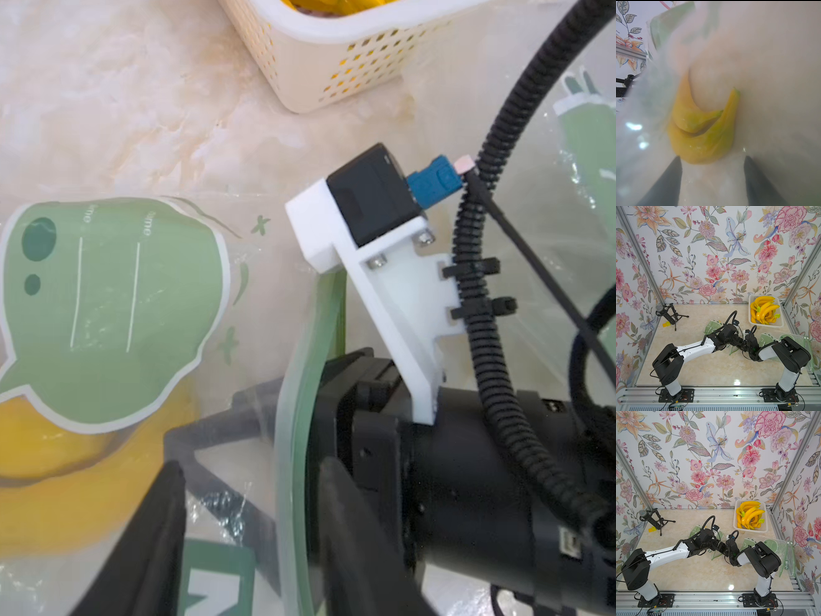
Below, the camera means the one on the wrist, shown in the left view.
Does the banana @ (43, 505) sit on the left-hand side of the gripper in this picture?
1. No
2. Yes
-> 2.
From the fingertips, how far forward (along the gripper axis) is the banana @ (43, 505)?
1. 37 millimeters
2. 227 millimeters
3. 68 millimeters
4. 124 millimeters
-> 3.
